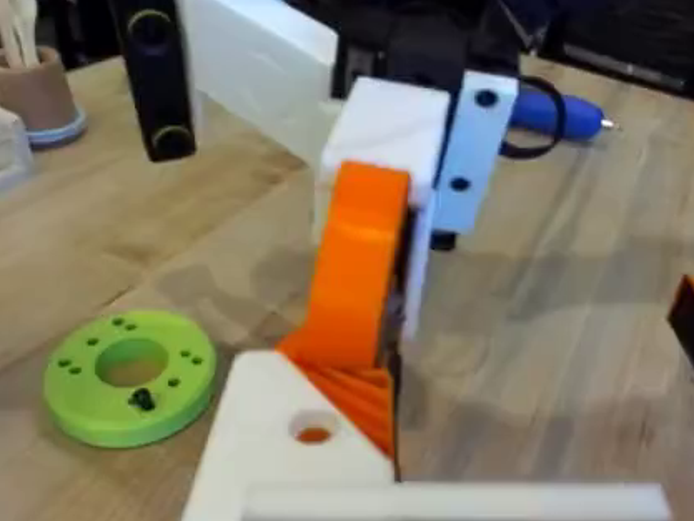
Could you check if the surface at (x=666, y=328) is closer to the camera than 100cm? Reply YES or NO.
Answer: YES
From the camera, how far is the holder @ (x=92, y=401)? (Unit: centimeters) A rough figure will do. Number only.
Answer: 32
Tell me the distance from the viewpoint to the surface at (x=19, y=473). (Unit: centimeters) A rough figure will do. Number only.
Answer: 31
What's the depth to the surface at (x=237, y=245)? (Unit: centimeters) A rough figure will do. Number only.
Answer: 47
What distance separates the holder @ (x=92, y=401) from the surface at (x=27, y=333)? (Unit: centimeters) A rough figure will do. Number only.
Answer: 9
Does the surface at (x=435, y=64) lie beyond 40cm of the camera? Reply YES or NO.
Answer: NO
